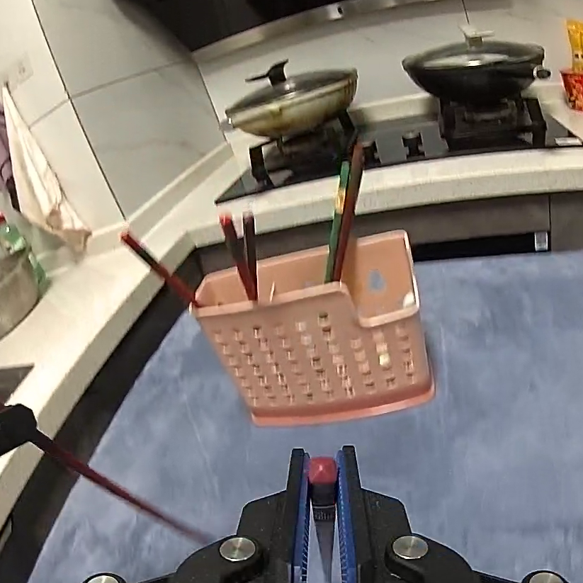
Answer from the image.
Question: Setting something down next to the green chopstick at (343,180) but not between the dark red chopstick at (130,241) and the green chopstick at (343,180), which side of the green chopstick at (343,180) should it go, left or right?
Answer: right

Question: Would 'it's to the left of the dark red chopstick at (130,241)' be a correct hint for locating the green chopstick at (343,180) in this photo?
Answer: no

